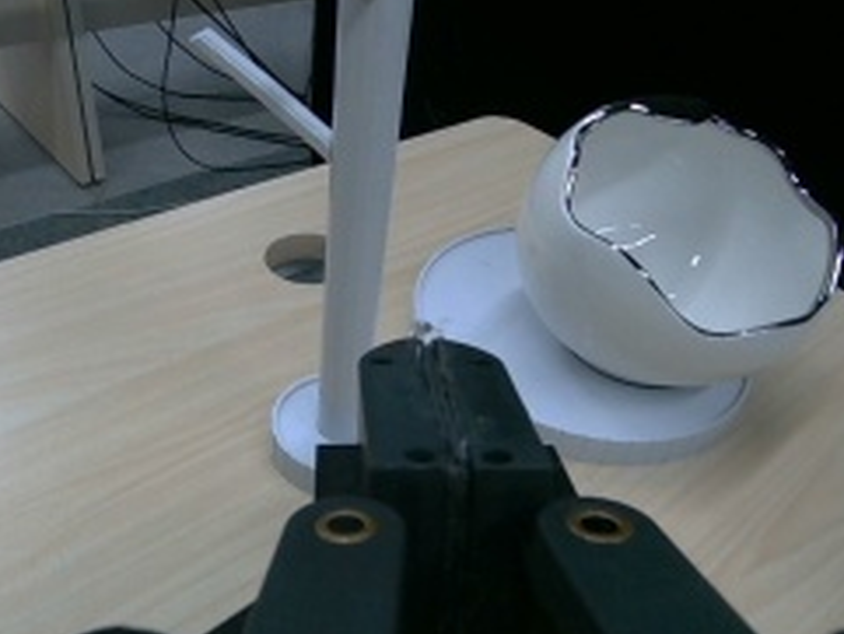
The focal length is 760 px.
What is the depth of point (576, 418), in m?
0.330
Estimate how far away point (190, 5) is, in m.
1.467
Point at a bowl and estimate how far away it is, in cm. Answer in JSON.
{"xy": [677, 236], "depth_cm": 36.4}
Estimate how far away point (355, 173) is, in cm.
21.9
